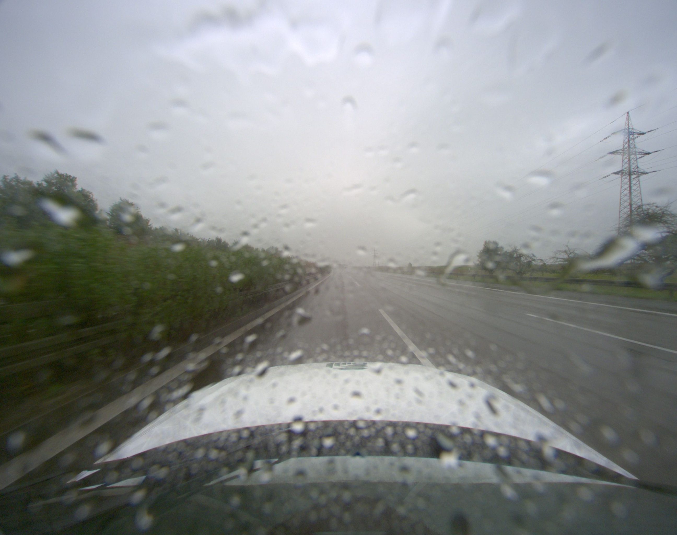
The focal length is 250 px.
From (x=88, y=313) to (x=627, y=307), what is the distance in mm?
14502

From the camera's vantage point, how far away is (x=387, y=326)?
648 centimetres

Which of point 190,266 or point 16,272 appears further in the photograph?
point 190,266

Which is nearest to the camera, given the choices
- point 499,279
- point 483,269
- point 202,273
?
point 202,273

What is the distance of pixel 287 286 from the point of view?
52.2ft

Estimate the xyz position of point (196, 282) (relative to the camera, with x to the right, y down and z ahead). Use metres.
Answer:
(-3.42, 0.39, 5.90)

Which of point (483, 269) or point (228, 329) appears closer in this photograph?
point (228, 329)

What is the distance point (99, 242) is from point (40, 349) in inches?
60.5

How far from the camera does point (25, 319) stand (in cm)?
309

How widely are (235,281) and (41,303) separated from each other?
14.1 feet

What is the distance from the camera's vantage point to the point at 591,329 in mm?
5901

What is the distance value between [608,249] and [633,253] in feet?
17.3

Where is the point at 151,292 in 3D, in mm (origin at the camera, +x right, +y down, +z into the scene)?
(-3288, 451, 4354)

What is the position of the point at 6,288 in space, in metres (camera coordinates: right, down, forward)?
(-4.05, 0.26, 3.04)

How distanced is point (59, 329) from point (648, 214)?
4053 centimetres

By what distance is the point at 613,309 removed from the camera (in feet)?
26.8

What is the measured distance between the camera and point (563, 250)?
115ft

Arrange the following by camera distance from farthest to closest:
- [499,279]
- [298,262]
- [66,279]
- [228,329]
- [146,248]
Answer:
[499,279] > [298,262] > [228,329] > [146,248] > [66,279]

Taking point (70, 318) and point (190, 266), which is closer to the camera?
point (70, 318)

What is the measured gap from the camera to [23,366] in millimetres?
2822

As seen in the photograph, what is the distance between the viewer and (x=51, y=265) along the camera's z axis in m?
3.37

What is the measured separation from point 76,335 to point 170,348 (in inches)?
59.2

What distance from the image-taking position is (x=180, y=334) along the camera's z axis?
5.40m
